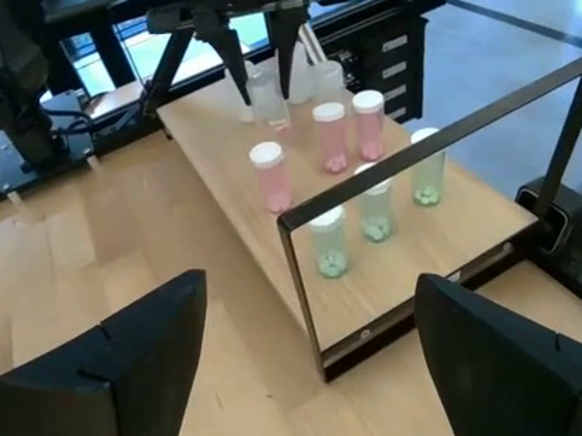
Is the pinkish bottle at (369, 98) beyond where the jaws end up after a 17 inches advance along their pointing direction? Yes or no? no
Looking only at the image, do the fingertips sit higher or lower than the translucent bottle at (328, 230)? lower
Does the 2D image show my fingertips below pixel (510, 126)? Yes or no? yes
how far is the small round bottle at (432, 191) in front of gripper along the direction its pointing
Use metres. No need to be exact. 0.27 metres
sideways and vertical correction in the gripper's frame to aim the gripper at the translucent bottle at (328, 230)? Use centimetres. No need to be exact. 3 centimetres right / 7 centimetres down
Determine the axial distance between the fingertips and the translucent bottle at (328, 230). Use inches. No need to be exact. 8 inches
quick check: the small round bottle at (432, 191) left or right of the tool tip right
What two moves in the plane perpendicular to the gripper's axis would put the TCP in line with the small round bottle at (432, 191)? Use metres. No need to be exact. 0.12 metres right / 0.06 metres down
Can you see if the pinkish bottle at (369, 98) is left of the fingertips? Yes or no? no
